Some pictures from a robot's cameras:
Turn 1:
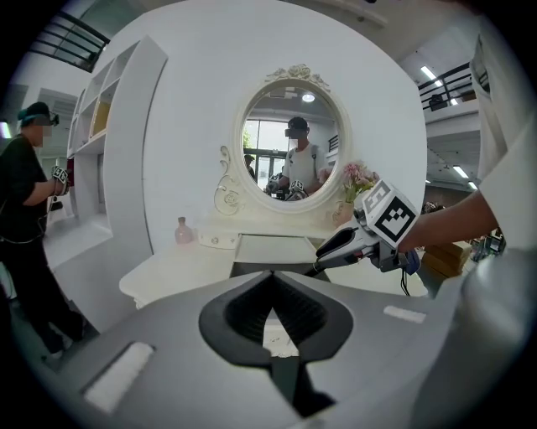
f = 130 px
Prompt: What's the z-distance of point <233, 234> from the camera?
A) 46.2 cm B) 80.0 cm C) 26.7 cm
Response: A

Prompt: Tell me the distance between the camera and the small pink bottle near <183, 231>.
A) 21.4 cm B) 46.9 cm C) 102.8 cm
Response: B

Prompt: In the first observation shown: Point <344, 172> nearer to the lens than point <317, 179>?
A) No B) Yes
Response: B

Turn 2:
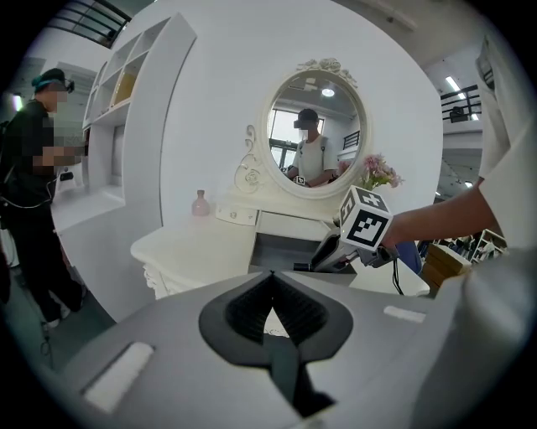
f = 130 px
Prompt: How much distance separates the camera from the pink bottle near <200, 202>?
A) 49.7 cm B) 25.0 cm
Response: A

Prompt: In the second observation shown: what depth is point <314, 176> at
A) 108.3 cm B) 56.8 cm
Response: B

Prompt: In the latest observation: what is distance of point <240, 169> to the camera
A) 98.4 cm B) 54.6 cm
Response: B

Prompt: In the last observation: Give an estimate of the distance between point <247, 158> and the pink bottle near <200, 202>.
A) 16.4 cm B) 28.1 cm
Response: B

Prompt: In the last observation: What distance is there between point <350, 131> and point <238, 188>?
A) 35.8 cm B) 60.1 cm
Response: B

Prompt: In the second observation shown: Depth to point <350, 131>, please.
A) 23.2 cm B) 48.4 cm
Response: B

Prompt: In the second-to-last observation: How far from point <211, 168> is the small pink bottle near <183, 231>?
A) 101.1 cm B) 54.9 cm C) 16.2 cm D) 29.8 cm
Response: D

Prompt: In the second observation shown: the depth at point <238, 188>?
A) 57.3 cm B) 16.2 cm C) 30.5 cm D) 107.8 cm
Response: A

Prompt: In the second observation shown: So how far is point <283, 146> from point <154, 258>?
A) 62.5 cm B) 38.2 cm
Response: A

